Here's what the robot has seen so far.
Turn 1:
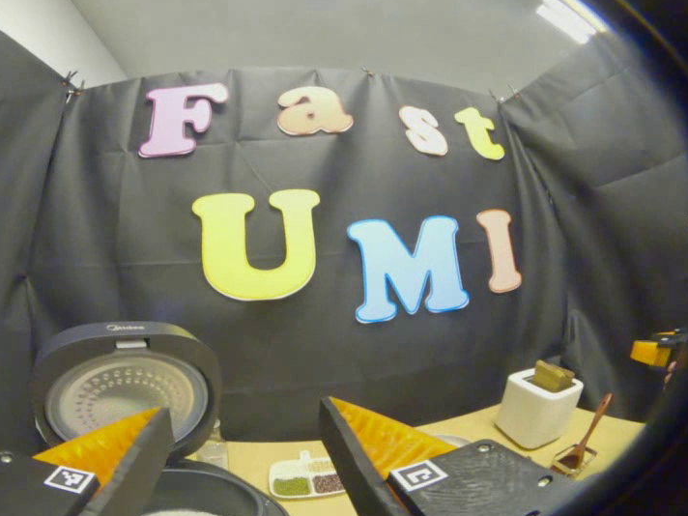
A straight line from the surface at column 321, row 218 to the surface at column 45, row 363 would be 78 centimetres long.
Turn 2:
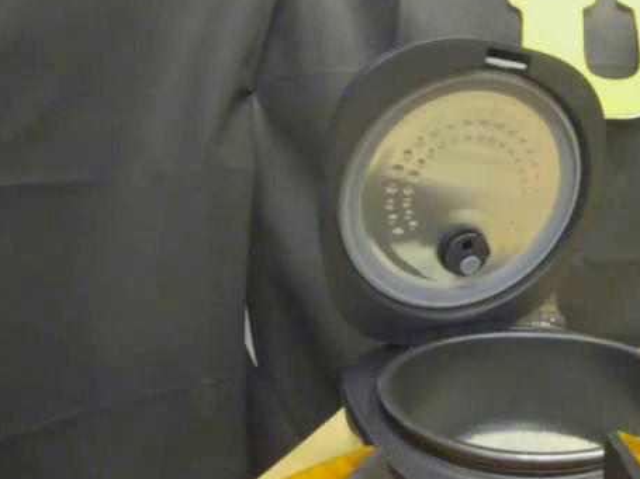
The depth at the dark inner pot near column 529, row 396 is 37 centimetres.
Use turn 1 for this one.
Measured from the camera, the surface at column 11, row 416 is 32 centimetres away.
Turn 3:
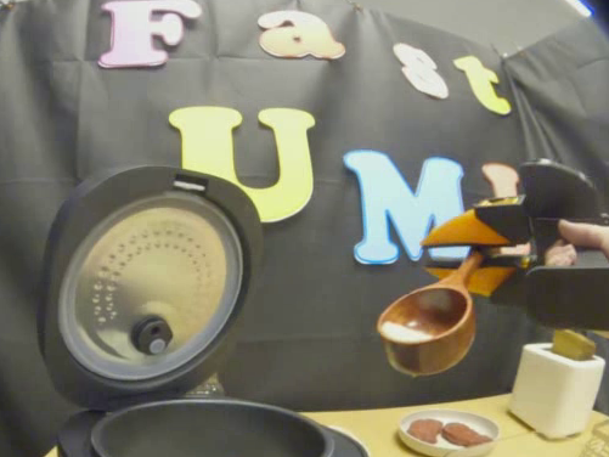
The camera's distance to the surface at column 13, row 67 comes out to 77 centimetres.
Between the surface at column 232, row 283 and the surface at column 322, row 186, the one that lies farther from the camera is the surface at column 322, row 186.
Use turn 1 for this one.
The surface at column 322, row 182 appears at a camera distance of 91 centimetres.
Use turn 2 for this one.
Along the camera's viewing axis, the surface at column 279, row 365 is 98 centimetres out.
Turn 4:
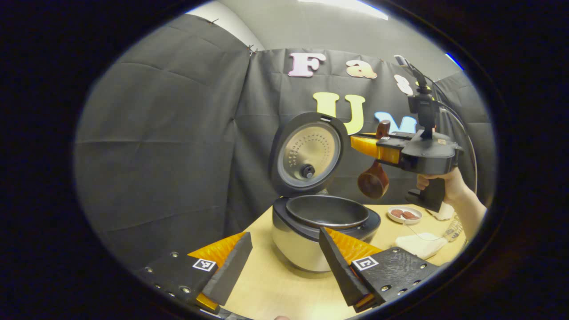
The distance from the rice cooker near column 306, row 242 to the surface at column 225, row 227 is 82 centimetres.
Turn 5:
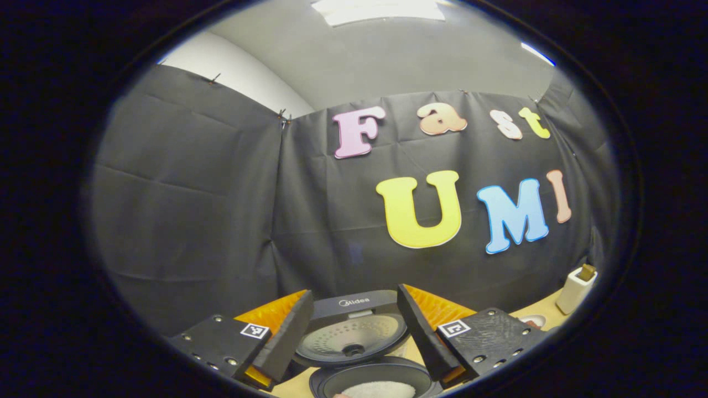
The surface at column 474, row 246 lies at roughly 57 centimetres from the camera.
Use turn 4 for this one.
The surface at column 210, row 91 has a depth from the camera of 66 centimetres.
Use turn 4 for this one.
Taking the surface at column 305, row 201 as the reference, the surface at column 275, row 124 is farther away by 46 centimetres.
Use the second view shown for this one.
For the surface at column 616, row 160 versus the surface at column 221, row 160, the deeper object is the surface at column 221, row 160.
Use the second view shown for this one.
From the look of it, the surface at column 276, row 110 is 92 centimetres from the camera.
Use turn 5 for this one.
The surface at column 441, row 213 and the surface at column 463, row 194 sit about 14 centimetres from each other.
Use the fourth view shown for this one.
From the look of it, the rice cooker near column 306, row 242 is 22 centimetres from the camera.
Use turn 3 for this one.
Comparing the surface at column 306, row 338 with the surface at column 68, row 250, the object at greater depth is the surface at column 306, row 338.
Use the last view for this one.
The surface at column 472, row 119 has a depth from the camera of 69 centimetres.
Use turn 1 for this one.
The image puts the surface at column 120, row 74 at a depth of 163 centimetres.
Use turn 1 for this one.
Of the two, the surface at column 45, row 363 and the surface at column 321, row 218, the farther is the surface at column 321, row 218.
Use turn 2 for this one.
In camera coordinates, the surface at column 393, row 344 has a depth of 39 centimetres.
